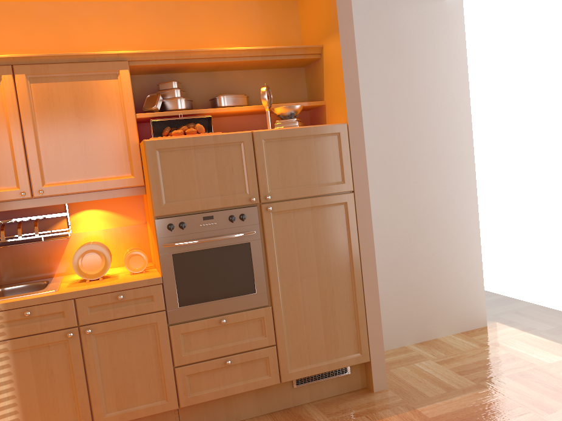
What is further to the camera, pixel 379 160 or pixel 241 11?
pixel 379 160

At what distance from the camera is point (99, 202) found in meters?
3.38

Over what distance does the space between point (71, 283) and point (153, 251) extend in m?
0.50

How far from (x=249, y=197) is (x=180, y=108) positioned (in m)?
0.72

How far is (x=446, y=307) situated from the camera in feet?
13.9

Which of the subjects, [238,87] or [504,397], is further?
[238,87]

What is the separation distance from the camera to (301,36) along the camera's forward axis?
12.3 ft

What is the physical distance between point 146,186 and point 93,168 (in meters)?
0.31

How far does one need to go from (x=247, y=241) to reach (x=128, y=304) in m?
0.73

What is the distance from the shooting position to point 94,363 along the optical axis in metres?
2.84

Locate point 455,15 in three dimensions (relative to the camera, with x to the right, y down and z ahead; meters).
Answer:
(1.35, -1.50, 4.14)

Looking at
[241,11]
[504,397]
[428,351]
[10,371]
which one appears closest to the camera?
[10,371]

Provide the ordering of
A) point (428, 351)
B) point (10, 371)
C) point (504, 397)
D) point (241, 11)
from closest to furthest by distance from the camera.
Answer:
point (10, 371) < point (504, 397) < point (241, 11) < point (428, 351)

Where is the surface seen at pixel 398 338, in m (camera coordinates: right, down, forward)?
(0.90, 0.99, 4.10)

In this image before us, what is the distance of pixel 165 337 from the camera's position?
9.67 feet

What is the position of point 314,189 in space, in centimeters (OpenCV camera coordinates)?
(20, -13, 319)

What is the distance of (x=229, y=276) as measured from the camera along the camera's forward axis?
3.05 meters

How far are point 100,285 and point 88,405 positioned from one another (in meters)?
0.63

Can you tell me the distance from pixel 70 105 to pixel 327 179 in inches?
59.5

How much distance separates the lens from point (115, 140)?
122 inches

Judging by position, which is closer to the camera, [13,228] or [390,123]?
[13,228]

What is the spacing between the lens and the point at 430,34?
407 centimetres

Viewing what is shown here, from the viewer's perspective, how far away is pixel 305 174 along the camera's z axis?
318cm
